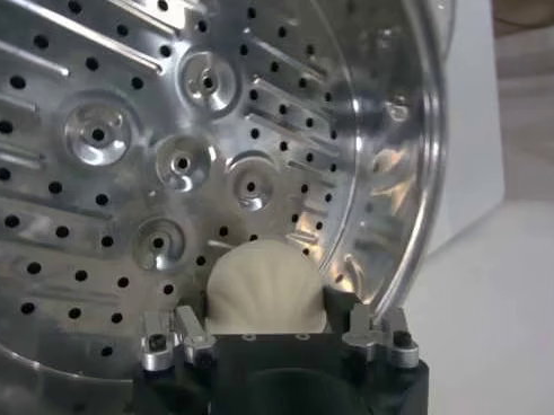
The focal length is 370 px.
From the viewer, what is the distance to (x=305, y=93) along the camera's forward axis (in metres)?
0.268

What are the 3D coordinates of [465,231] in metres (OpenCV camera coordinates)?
(0.316, 0.041, 0.647)

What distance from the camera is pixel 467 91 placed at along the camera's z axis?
1.952 feet

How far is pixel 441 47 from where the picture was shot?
229mm

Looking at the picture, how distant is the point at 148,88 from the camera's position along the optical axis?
20.9cm

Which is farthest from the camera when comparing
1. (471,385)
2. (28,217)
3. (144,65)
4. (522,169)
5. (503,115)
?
(503,115)

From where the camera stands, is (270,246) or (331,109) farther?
(331,109)

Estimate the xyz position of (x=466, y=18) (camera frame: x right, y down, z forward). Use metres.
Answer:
(0.279, -0.279, 0.572)

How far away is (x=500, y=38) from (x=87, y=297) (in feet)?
4.369

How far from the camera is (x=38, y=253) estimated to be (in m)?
0.191

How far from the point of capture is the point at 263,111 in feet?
0.827

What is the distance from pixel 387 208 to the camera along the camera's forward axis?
0.873 feet

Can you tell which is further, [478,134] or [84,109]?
[478,134]

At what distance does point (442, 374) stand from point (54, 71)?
0.467 metres

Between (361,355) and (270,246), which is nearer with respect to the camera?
(361,355)

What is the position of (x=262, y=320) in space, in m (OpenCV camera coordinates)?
(-0.009, 0.069, 0.226)

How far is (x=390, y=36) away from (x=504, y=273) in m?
0.440

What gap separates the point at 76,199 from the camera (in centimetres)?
19.7

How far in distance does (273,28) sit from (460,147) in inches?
18.28

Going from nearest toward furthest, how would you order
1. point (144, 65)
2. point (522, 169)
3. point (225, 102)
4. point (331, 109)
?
point (144, 65)
point (225, 102)
point (331, 109)
point (522, 169)

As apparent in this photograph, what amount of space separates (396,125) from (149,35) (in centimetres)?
17.0

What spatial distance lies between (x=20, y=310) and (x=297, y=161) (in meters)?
0.196

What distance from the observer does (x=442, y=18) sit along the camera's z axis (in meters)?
0.549
